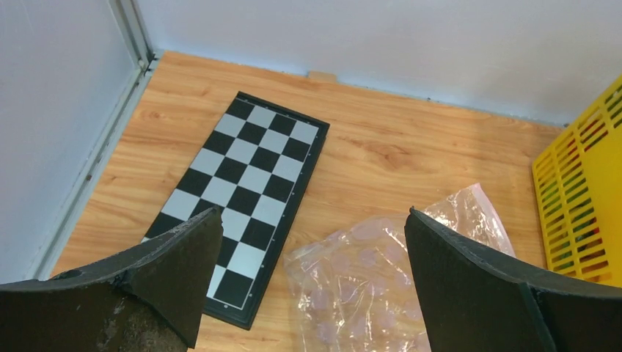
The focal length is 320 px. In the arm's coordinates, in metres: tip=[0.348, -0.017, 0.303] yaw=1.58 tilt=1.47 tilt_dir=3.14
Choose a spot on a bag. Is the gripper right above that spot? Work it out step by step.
Bag: at (381, 279)
Going straight down, the gripper lands at: (280, 319)
Gap right in the picture ≈ 0.133 m
Gap up in the picture ≈ 0.055 m
Picture right, in the arm's axes = (cos(yaw), sin(yaw)) = (cos(1.58), sin(1.58)) = (-0.009, 1.000)
Picture up, in the arm's axes = (-sin(yaw), cos(yaw)) = (-1.000, -0.009)
Move = gap right × picture right + gap up × picture up = 0.133 × (-0.009, 1.000) + 0.055 × (-1.000, -0.009) = (-0.056, 0.133) m
New position = tip + move = (0.348, -0.017) + (-0.056, 0.133) = (0.292, 0.116) m
Distance to move = √((-0.056)² + 0.133²) = 0.144 m
Lined up (within 0.02 m)? 0.144 ≥ 0.02, so no
